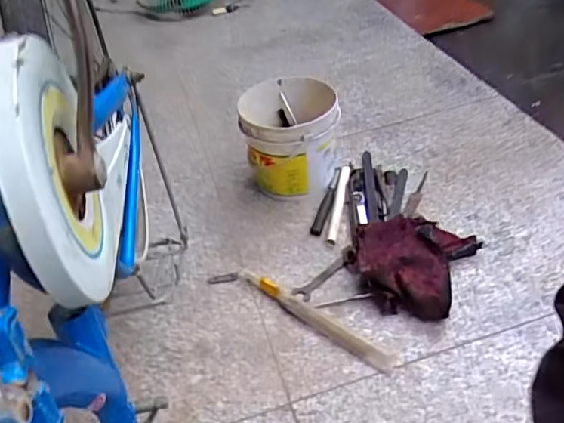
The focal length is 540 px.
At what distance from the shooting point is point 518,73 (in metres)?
1.464

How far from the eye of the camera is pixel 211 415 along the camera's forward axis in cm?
78.5

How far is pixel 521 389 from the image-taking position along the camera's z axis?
2.477 ft

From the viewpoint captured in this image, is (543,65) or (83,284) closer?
(83,284)

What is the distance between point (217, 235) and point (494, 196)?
21.42 inches

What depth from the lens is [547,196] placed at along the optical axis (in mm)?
1008

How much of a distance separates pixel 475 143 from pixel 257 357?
658 mm

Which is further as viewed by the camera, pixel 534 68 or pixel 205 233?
pixel 534 68

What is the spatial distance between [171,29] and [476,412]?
4.535ft

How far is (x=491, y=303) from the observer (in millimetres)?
869

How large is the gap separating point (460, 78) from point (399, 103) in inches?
7.10

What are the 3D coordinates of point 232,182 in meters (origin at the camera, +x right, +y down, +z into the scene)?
(-0.108, -0.064, 1.183)

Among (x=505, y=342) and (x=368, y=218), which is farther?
(x=368, y=218)

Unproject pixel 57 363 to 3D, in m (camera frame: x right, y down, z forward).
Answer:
(-0.170, 0.115, 0.406)

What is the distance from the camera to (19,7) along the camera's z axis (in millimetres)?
503

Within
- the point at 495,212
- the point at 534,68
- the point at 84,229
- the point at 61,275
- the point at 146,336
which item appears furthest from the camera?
the point at 534,68

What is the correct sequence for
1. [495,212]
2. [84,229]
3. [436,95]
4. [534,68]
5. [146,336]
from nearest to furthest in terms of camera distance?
[84,229], [146,336], [495,212], [436,95], [534,68]

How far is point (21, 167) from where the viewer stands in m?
0.282

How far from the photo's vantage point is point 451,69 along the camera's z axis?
1.341 m

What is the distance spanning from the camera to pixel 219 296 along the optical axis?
949 mm

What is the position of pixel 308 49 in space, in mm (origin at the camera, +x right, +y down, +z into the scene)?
(72, -440, 1455)

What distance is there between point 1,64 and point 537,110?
1376 mm

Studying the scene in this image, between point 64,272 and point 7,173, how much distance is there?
0.068 m
